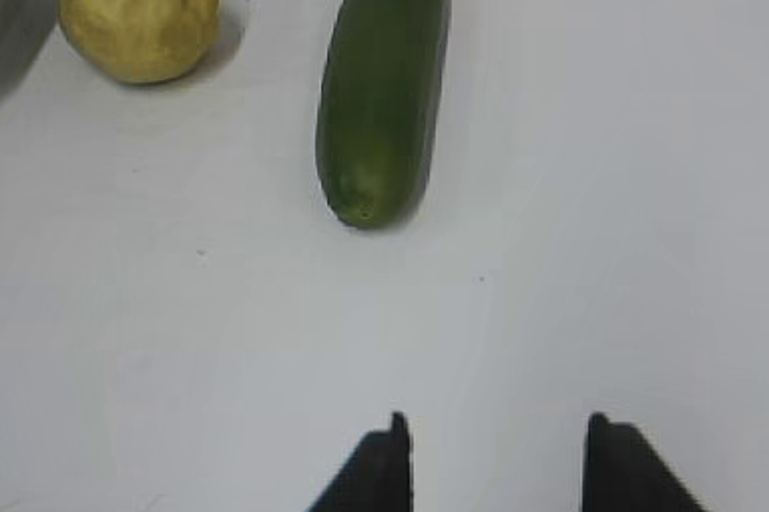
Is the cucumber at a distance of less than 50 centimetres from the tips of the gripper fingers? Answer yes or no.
yes
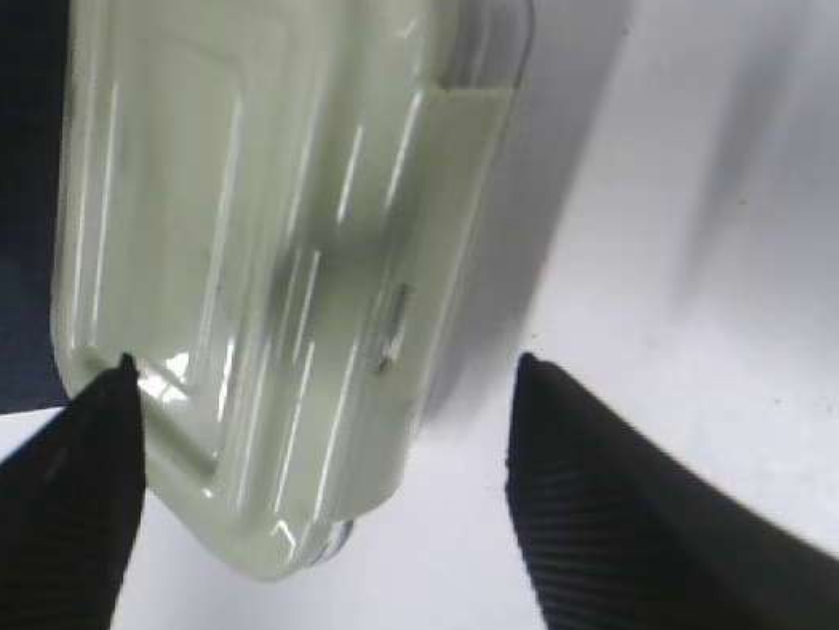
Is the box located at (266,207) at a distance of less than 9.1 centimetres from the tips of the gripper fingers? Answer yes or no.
yes
